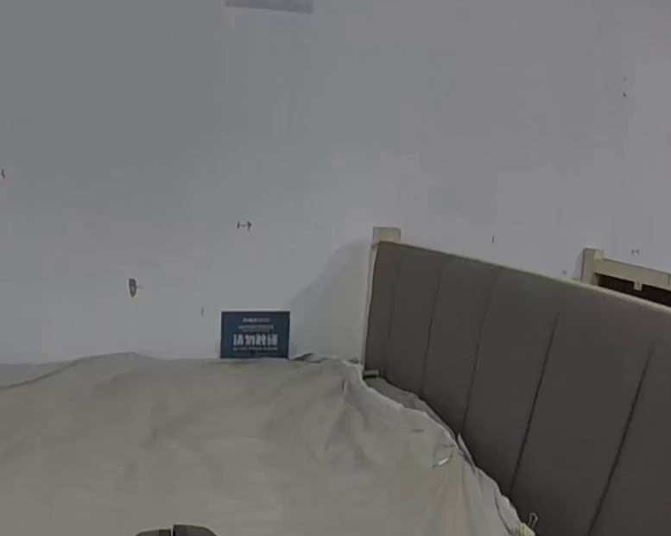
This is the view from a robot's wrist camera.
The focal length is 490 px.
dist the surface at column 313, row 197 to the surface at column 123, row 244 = 0.484 meters.
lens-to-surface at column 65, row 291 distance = 1.051 meters.
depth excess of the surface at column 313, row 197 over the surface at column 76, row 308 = 0.174 meters.
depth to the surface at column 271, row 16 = 1.150 meters.
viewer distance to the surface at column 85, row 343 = 1.082 meters.
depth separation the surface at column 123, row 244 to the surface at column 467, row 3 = 0.239 meters.
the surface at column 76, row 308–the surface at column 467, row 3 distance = 1.390 meters.
